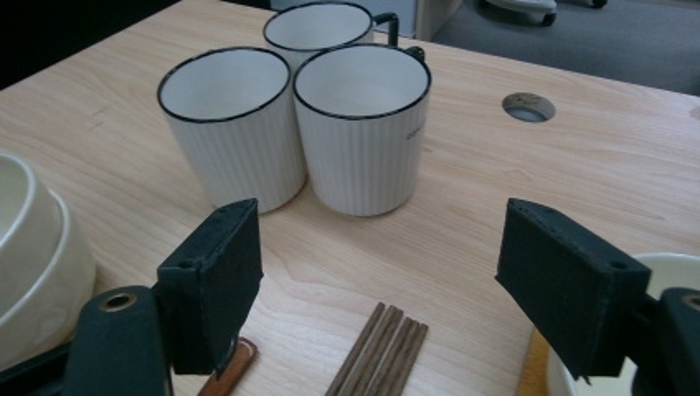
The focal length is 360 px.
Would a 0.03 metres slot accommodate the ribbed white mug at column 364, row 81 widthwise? Nope.
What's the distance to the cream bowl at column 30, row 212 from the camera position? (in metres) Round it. 0.17
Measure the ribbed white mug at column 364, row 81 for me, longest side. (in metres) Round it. 0.12
